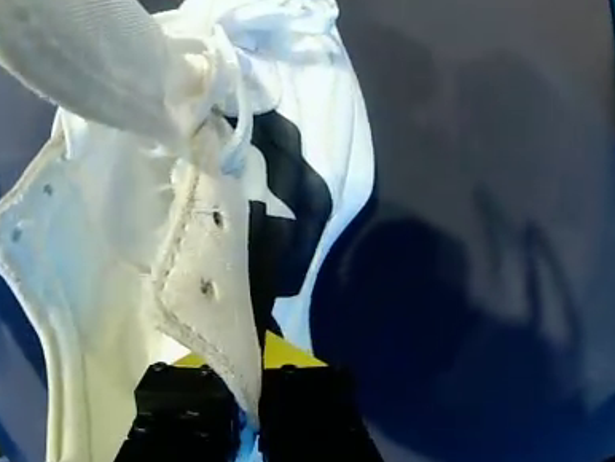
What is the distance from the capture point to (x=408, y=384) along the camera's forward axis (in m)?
0.18

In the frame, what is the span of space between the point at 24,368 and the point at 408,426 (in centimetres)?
35.8

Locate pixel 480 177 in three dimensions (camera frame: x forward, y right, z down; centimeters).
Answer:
(18.5, 10.7, -3.0)

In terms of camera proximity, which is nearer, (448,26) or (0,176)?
(448,26)

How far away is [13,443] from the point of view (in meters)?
0.24

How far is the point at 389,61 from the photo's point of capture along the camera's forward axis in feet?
0.65

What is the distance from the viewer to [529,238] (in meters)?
0.18

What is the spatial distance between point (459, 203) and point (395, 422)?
0.14 m

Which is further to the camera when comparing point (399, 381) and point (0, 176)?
point (0, 176)

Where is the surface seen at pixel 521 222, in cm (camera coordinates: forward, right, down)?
(17.9, 13.5, -0.3)

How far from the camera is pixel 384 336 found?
188 millimetres

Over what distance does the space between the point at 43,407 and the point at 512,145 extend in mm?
461

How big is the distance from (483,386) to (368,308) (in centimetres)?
9.5

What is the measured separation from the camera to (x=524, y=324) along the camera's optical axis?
174 mm

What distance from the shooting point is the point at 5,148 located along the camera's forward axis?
0.26m

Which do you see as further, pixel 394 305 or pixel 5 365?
pixel 5 365

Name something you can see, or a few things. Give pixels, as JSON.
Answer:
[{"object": "white shoe", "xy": [182, 182]}]

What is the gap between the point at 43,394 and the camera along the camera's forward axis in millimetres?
229
